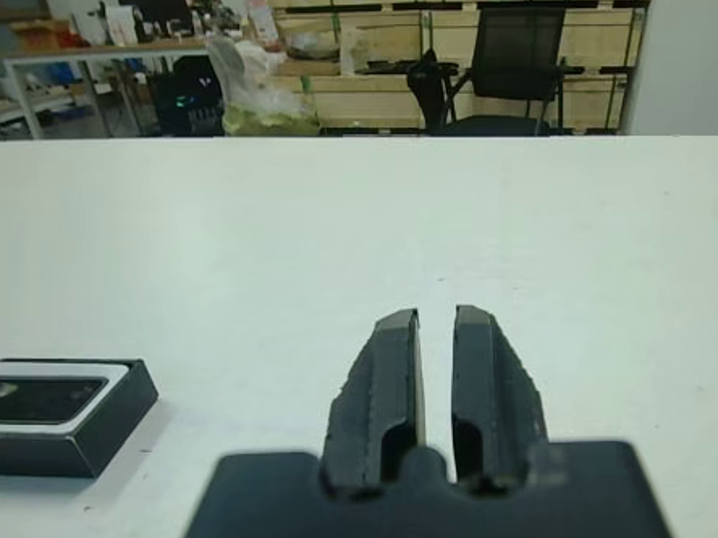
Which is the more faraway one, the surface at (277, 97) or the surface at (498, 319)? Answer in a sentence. My answer is the surface at (277, 97).
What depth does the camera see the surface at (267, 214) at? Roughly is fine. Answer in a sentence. I'd say 0.5 metres.
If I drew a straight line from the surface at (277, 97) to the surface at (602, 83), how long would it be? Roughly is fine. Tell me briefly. Just about 1.8 metres.
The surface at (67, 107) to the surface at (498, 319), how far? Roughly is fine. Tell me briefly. Looks like 5.8 metres.
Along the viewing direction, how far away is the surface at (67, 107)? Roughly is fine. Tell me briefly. Roughly 5.1 metres from the viewpoint.
